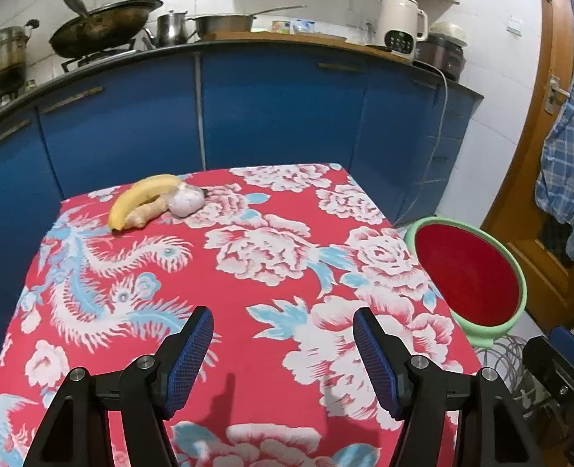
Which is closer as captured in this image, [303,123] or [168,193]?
[168,193]

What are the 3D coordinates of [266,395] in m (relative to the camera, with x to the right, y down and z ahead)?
(-0.017, 0.129, 0.173)

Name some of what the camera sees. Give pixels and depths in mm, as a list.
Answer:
- banana [142, 199]: 341 mm
- counter [276, 41]: 441 mm

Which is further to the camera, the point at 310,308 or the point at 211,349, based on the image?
the point at 310,308

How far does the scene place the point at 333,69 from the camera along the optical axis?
56.0 cm

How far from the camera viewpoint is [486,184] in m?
0.982

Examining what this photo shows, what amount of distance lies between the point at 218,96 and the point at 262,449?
1.973 ft

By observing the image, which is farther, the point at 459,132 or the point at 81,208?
the point at 459,132

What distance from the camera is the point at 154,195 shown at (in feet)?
1.164

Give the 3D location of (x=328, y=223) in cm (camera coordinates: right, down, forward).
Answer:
(5.8, -1.4, 34.7)

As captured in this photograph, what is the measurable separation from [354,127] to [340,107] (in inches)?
3.56

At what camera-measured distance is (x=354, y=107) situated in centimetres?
66.2

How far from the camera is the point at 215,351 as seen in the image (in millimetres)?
200

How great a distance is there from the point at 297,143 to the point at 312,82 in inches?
6.87

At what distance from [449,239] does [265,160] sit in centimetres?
48.6

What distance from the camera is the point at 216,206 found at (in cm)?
35.5

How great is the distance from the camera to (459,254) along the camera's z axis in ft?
1.407

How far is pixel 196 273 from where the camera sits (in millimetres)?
265
